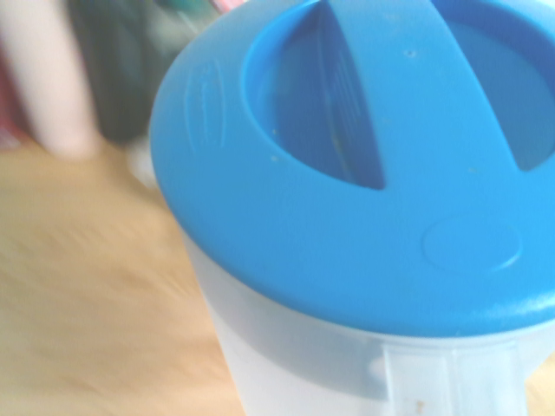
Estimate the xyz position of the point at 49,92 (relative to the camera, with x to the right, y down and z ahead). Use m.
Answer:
(-0.260, -0.126, 0.604)

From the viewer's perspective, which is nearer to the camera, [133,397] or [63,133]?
[133,397]

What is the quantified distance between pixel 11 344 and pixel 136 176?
0.24 meters

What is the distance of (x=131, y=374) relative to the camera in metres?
0.50

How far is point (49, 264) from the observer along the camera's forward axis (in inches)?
21.87

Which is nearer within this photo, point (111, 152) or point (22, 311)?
point (22, 311)

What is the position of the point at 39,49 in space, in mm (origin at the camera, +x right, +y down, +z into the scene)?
(-254, -163, 563)

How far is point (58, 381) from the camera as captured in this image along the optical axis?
48.4cm

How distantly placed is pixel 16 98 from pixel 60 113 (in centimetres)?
5.0

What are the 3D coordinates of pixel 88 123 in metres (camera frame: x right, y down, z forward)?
(-0.235, -0.099, 0.656)

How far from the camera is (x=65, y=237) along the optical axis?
1.901ft

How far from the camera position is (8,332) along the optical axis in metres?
0.50

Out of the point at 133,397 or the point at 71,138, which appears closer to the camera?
the point at 133,397

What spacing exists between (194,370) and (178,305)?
7.2 centimetres

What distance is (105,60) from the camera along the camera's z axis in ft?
1.95

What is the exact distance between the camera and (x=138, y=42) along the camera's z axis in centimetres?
57.8

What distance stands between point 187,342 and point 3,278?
7.79 inches

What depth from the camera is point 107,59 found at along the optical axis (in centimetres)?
59.2

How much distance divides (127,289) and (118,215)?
99mm

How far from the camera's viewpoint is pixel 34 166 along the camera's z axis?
63.3 cm

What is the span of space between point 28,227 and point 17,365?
0.515 ft
